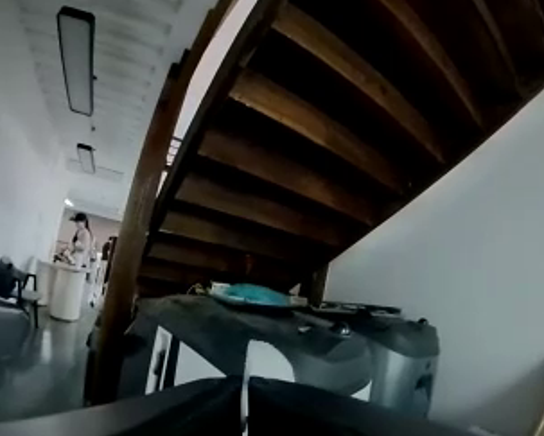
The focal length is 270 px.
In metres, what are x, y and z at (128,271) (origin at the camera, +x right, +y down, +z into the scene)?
(-0.756, 0.276, 1.291)

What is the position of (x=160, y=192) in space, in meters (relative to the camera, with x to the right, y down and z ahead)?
(-0.578, -0.138, 1.345)

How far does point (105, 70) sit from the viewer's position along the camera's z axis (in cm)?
189.0

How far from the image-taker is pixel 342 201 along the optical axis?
1.50 m

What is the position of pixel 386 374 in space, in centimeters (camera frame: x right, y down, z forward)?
(43.1, 56.0, 86.1)

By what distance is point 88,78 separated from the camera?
1.52 m

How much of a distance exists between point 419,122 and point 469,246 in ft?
2.17

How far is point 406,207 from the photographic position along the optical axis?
5.089 feet

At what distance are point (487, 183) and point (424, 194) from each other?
1.146 ft

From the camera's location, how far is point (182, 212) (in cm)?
142.9

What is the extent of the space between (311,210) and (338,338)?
1148 millimetres

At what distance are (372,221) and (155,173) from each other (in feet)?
4.30

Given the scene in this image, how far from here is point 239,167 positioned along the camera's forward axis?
46.05 inches

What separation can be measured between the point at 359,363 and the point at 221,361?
0.33 meters

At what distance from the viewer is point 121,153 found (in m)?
3.59

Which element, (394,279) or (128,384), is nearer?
(128,384)

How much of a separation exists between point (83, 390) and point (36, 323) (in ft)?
5.65

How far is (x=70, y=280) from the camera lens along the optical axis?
297.4 centimetres

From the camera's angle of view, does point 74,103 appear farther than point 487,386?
Yes

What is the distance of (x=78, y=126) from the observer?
2.87 meters

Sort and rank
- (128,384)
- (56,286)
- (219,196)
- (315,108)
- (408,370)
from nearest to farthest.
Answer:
(128,384)
(408,370)
(315,108)
(219,196)
(56,286)

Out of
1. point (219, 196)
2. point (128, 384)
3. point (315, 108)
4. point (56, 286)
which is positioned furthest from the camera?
point (56, 286)
